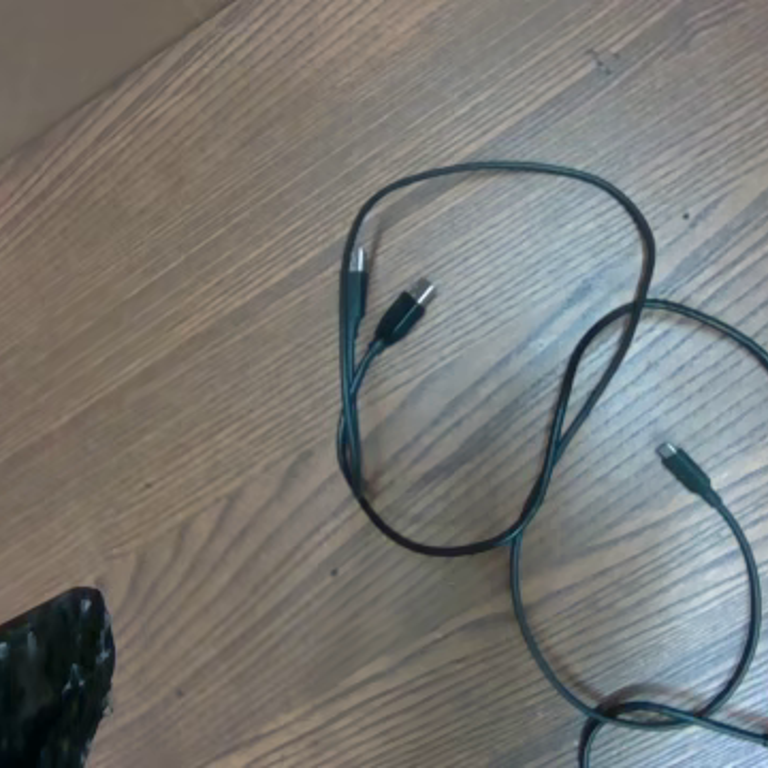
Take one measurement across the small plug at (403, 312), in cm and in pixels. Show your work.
True span ≈ 4.2 cm
Edges: (381, 341), (429, 281)
Span in pixels = sqrt((429 - 381)^2 + (341 - 281)^2) = 77 px
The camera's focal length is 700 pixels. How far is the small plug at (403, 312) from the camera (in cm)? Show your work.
Distance from the camera = focal length * true span / span in pixels = 700 * 4.2 / 77 = 38.2 cm
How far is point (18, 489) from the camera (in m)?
0.412
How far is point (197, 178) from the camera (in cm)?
40.7
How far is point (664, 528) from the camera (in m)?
0.356
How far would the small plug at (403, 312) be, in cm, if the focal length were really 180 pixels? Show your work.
Distance from the camera = focal length * true span / span in pixels = 180 * 4.2 / 77 = 9.8 cm
